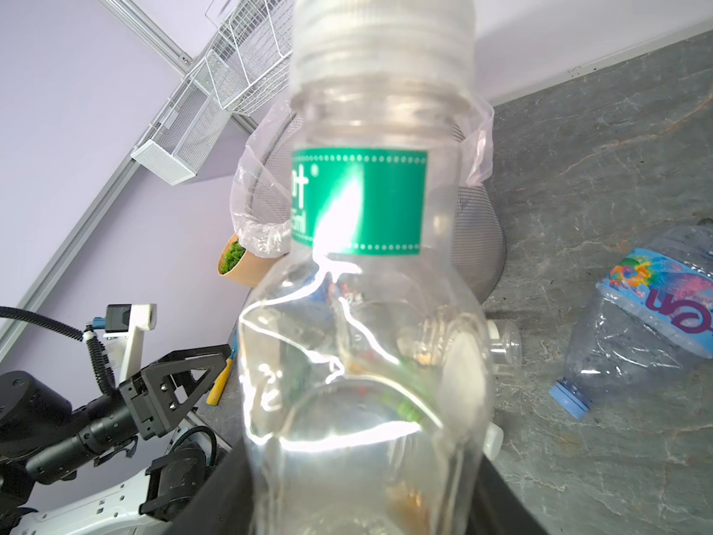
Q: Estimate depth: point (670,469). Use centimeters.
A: ~26.1cm
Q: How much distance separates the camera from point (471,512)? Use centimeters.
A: ~6.3cm
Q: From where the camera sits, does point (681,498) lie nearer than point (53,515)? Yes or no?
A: yes
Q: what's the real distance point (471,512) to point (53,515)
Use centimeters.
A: ~68.2cm
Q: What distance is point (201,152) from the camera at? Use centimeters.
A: ~65.2cm
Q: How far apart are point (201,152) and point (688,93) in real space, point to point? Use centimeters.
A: ~81.1cm
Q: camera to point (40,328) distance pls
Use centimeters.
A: ~58.5cm
